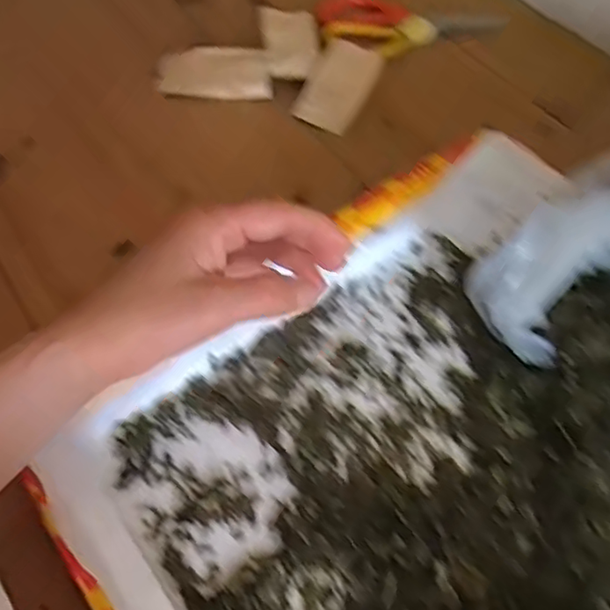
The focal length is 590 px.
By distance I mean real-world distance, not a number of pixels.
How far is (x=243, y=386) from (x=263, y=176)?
0.695 ft

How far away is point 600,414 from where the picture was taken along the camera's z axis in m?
0.38

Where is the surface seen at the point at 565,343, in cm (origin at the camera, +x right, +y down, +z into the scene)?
(17.4, 2.6, 39.8)

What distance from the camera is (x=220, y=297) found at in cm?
27.4

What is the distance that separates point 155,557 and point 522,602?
0.698 feet

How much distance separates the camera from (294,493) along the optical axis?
1.206 feet

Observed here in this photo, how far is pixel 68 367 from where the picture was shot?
26.8cm

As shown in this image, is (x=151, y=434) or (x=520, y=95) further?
(x=520, y=95)

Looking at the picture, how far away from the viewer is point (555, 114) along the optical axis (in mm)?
613

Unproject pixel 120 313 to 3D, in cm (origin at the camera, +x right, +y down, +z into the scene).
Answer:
(-8.3, 0.4, 26.8)

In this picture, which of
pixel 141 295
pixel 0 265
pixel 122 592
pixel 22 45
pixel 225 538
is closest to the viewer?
pixel 141 295

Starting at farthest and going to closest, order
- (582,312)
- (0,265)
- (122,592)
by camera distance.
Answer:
(0,265) → (582,312) → (122,592)

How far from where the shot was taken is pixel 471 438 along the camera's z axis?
1.287ft

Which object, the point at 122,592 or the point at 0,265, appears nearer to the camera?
the point at 122,592

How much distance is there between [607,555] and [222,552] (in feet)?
0.74

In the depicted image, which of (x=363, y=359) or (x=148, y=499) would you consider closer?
(x=148, y=499)

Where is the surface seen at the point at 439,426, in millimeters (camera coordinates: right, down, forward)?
(90, 81, 397)

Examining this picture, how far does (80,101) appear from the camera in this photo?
0.56 metres

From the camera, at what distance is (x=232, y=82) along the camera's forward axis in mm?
577

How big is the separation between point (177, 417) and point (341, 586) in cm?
14.4

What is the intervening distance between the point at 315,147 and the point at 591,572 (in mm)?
410

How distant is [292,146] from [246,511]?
340 millimetres

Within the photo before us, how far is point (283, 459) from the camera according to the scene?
14.87 inches
